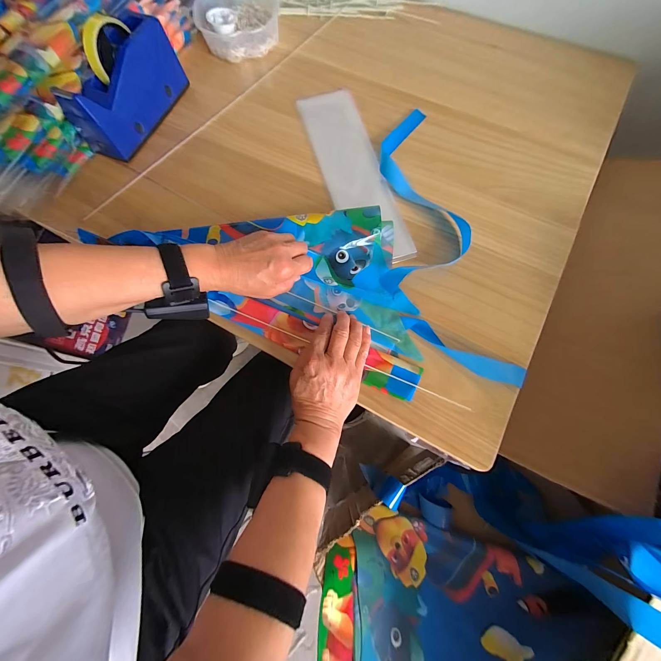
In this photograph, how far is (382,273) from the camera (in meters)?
0.397

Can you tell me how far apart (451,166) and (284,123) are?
0.297m

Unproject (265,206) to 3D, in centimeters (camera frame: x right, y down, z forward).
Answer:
(-10.3, -19.5, 45.0)

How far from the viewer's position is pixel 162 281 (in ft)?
0.964

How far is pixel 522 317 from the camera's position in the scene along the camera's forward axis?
382 millimetres

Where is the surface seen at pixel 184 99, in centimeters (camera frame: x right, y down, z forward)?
(-27.3, -43.2, 53.2)

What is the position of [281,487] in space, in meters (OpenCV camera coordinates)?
(-0.047, 0.148, 0.270)

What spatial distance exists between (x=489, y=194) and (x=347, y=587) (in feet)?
2.007

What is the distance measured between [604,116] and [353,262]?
0.512 m

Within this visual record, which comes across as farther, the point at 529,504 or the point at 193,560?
the point at 529,504

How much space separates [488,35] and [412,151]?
359 millimetres

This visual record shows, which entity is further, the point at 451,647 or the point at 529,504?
the point at 529,504

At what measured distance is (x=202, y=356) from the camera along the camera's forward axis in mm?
442

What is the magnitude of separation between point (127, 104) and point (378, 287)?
1.631ft

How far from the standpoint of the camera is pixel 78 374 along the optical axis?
37.3 centimetres

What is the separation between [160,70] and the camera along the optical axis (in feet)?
1.569

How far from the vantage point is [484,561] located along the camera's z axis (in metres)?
0.487

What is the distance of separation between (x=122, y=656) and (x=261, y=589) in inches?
5.47

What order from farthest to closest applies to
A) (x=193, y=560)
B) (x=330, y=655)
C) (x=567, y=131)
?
(x=567, y=131)
(x=330, y=655)
(x=193, y=560)

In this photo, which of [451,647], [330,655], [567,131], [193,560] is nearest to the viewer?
[193,560]

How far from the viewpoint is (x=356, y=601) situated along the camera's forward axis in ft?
1.279

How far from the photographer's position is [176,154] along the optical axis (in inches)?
19.08

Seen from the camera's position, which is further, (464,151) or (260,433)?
(464,151)
